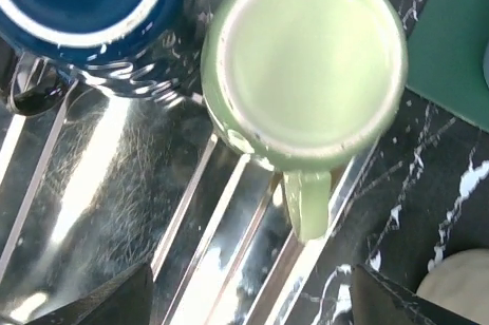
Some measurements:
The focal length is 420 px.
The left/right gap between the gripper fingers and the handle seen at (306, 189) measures 2.4 centimetres right.
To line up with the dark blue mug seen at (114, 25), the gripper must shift left.
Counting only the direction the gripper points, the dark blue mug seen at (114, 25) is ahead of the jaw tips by 7.0 centimetres.
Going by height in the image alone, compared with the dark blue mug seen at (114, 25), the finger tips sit lower.
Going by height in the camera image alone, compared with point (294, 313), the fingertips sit higher.
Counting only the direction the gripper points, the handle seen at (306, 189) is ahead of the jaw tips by 4.3 centimetres.
